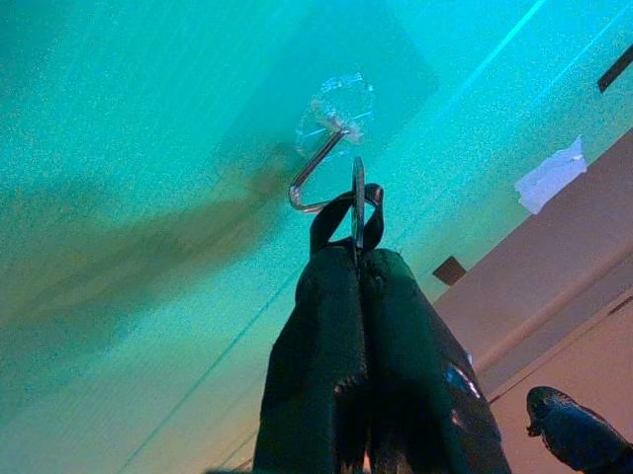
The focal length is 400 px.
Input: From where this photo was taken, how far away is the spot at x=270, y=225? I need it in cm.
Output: It's about 12.2 cm away.
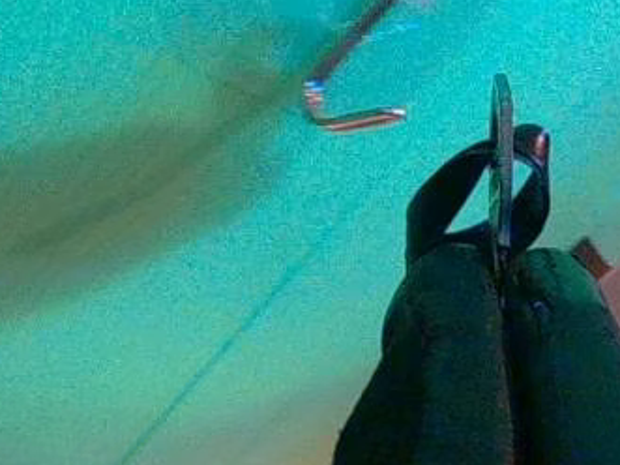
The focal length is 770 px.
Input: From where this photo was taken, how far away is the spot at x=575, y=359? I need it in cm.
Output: It's about 6.7 cm away.
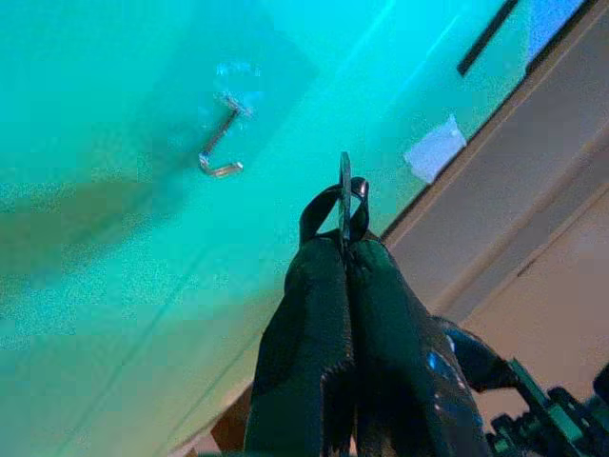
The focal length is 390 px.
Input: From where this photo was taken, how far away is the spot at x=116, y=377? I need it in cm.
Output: It's about 20.8 cm away.
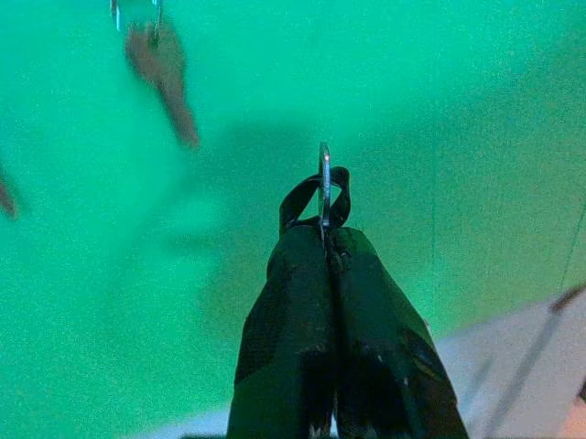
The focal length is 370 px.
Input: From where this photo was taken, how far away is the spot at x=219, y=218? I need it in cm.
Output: It's about 19.8 cm away.
